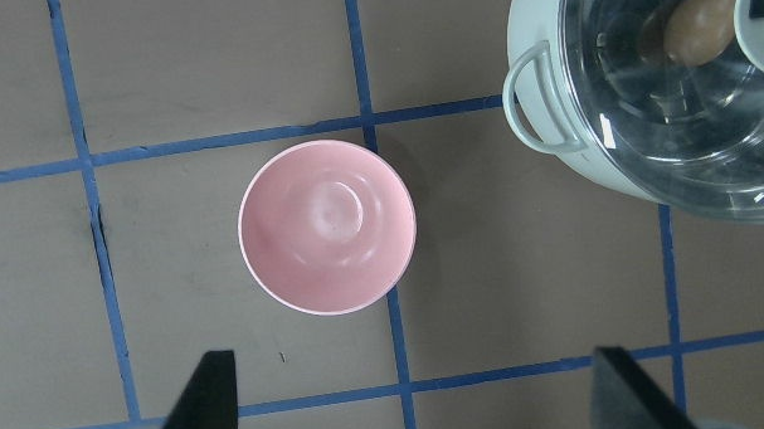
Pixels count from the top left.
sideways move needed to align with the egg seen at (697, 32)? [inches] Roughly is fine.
Right: 9 in

